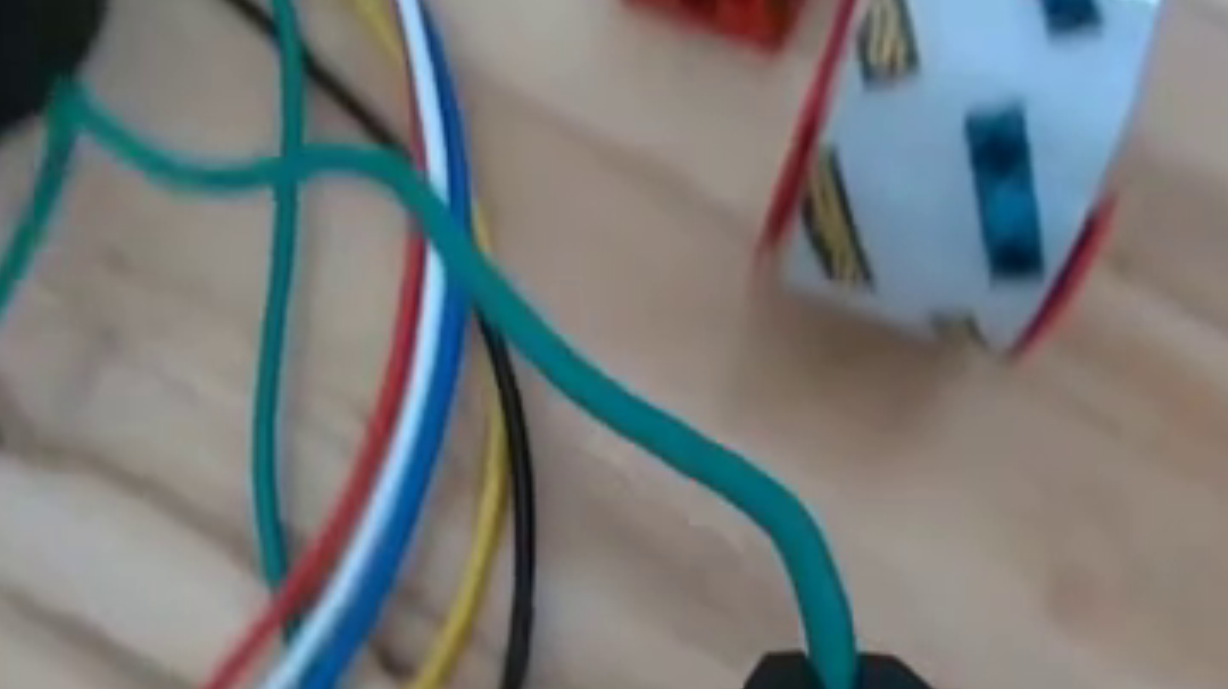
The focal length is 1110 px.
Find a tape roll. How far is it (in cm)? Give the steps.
Location: (936, 220)
Edge pixels: (821, 66), (1109, 162)
Span in pixels = √((1109 − 821)² + (162 − 66)²) = 304 px
True span ≈ 5.3 cm
Distance from the camera = focal length × true span / span in pixels = 1110 × 5.3 / 304 = 19.4 cm
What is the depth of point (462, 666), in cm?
24.3
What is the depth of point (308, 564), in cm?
23.9
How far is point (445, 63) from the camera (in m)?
0.268
